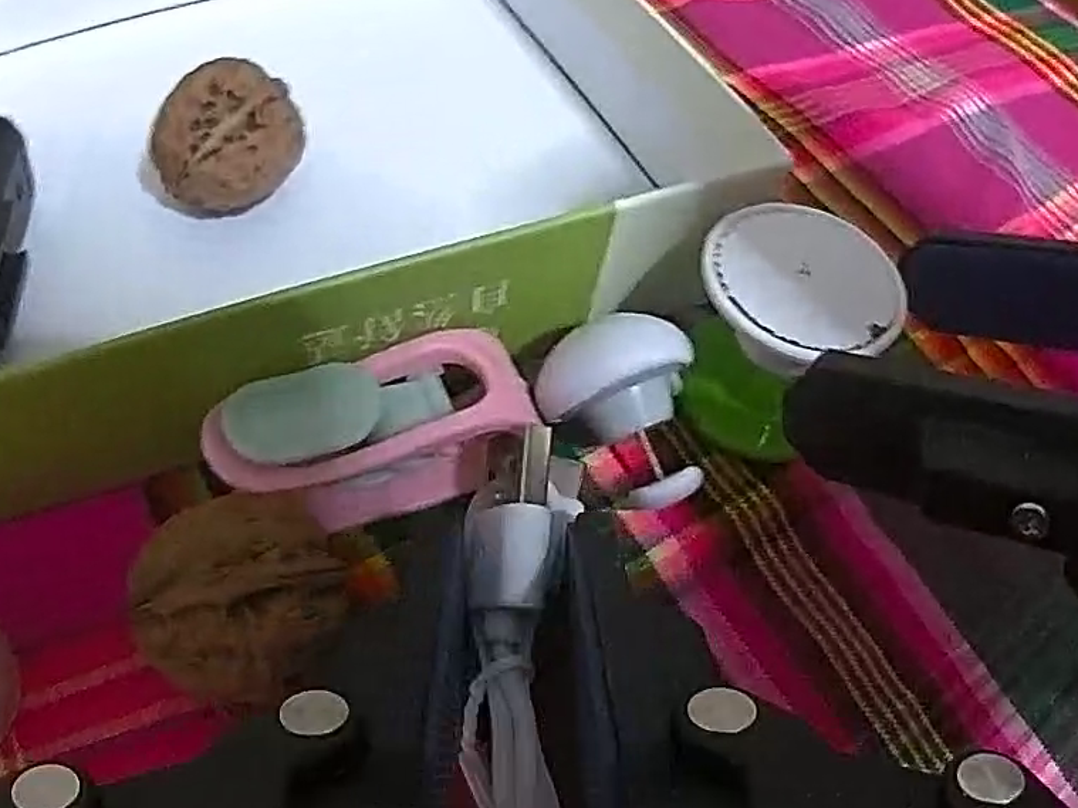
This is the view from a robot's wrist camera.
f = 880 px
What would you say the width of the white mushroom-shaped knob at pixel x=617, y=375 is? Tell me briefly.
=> Maybe 2.0 cm.
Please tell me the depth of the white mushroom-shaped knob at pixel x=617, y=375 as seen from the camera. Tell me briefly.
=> Roughly 13.0 cm.
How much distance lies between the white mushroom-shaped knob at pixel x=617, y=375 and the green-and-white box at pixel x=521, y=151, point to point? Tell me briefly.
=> Straight line: 7.7 cm.
